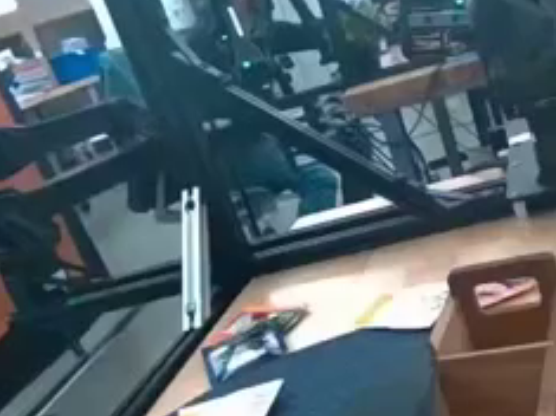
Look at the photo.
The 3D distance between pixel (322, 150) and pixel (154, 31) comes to 19 centimetres.
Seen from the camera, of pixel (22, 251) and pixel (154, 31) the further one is pixel (22, 251).
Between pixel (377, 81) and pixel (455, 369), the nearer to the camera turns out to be pixel (455, 369).
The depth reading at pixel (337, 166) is 76 centimetres.
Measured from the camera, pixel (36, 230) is 93 centimetres away.
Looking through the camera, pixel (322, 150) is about 76 centimetres away.
